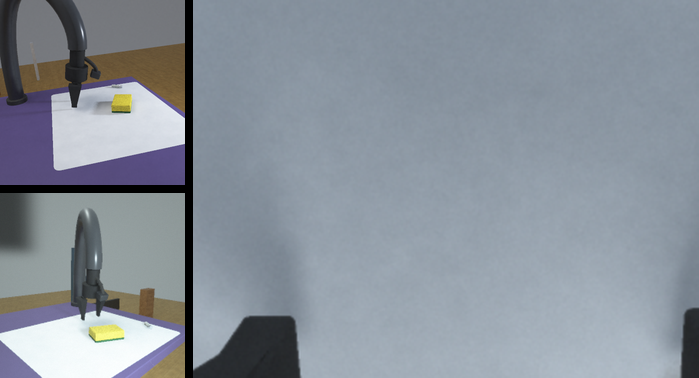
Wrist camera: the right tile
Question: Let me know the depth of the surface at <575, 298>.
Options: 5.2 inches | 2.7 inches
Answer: 5.2 inches

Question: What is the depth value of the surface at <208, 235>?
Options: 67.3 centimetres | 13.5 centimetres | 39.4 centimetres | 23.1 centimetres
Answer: 13.5 centimetres

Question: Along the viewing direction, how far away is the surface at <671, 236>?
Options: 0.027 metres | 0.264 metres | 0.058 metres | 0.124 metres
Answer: 0.124 metres

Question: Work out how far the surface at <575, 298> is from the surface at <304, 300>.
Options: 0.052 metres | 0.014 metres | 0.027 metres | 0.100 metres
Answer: 0.052 metres

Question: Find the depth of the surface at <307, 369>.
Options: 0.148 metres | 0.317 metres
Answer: 0.148 metres

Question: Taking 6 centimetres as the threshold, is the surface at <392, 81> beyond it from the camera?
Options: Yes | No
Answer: Yes

